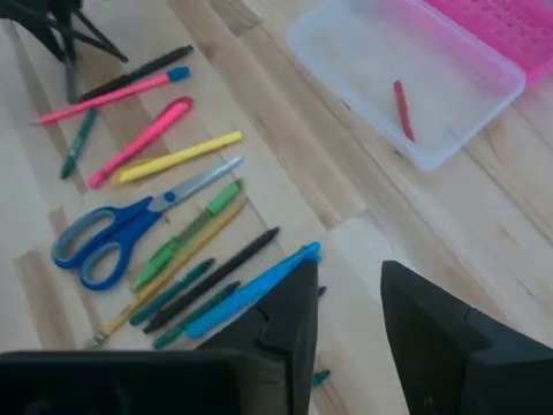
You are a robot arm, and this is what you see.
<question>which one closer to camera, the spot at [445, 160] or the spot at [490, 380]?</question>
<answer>The spot at [490, 380]</answer>
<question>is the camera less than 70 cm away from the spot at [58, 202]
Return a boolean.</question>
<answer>True</answer>
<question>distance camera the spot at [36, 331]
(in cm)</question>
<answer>Roughly 35 cm</answer>
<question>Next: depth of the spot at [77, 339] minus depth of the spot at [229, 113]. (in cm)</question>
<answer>Roughly -7 cm</answer>
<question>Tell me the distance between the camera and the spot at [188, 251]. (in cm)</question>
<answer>Roughly 36 cm</answer>
